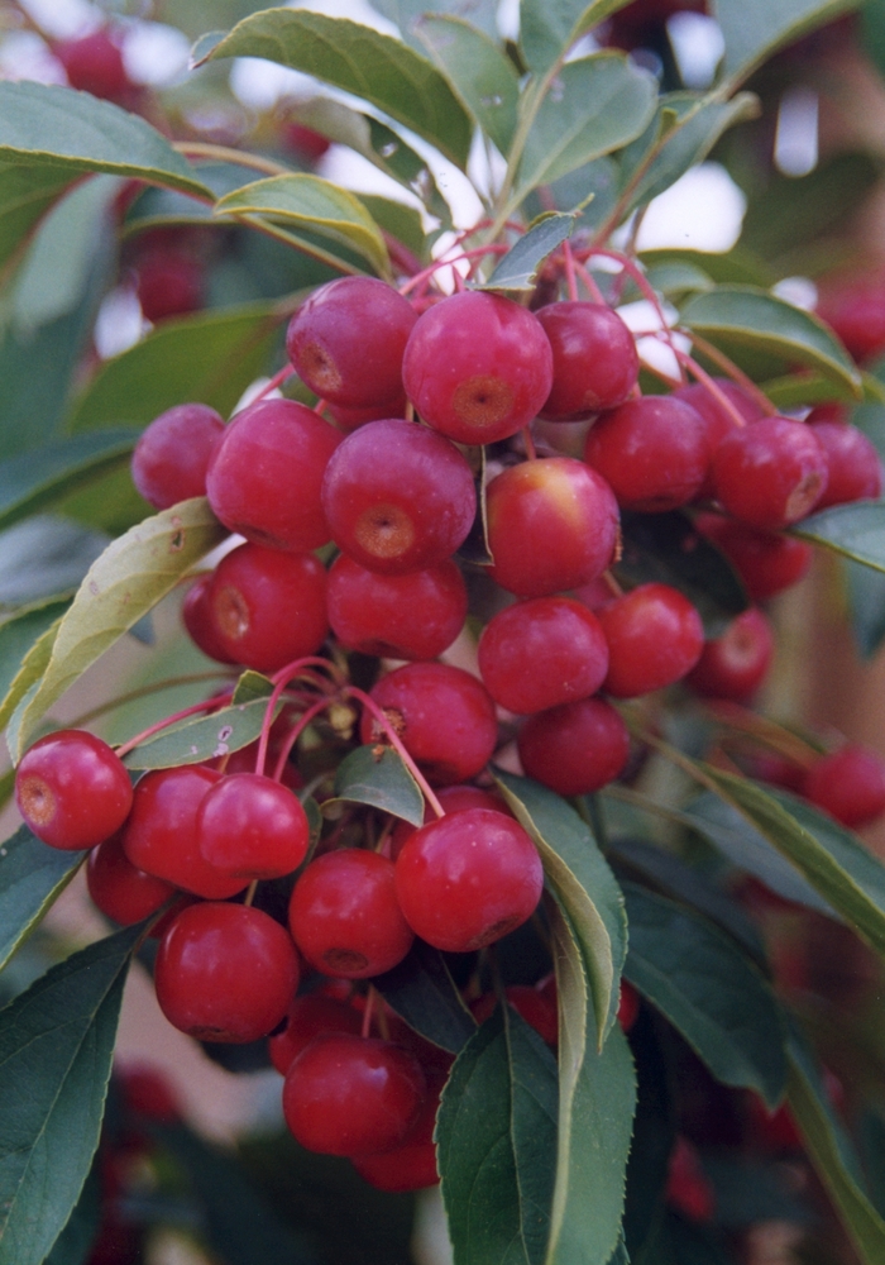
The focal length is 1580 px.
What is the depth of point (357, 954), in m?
0.22
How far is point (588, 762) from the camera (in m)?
0.25
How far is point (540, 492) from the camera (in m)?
0.23
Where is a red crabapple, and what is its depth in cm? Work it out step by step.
Pixel: (478, 367)
Opposite edges: (472, 443), (483, 292)
Span in the image = sqrt((483 - 472)**2 + (443 - 292)**2) = 151 px
Physical span ~ 2.1 cm
Depth = focal length * physical span / span in the image = 1580 * 2.1 / 151 = 22.0 cm
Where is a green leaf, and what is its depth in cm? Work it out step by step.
Pixel: (577, 888)
Opposite edges: (529, 779), (612, 1022)
Span in the image = sqrt((612 - 529)**2 + (1022 - 779)**2) = 257 px
Physical span ~ 3.7 cm
Depth = focal length * physical span / span in the image = 1580 * 3.7 / 257 = 22.7 cm
